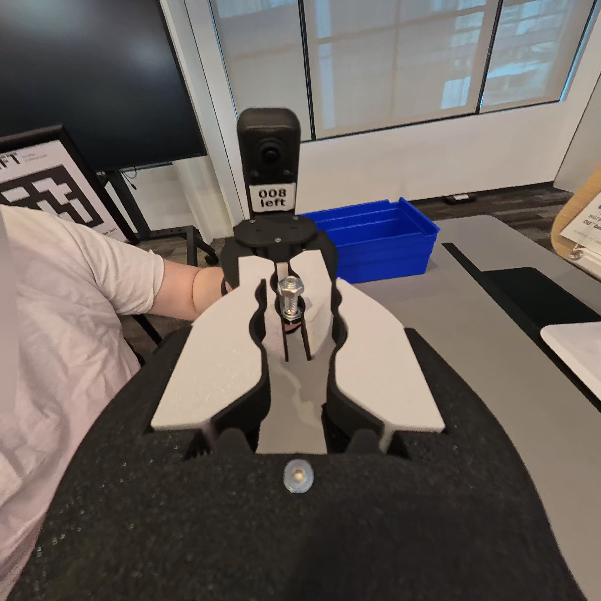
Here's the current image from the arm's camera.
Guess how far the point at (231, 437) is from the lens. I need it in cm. 5.8 centimeters
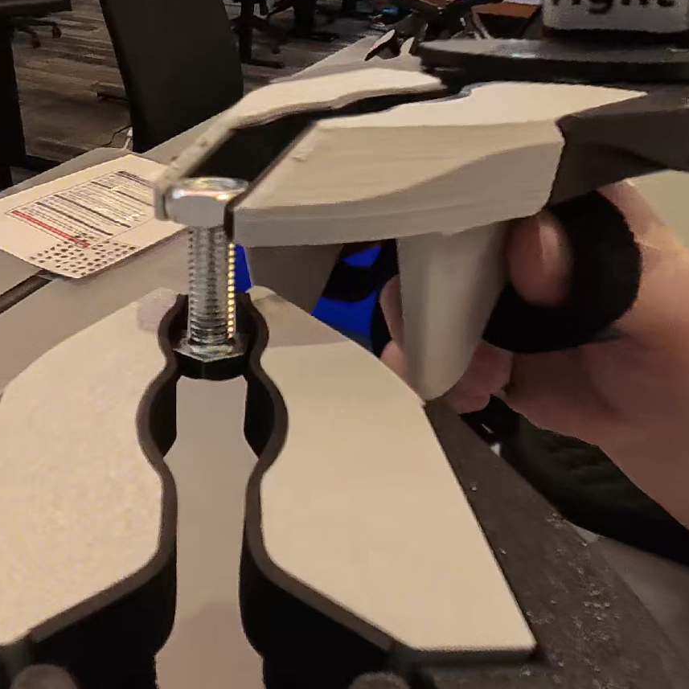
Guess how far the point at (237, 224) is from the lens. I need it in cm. 9.8 centimeters
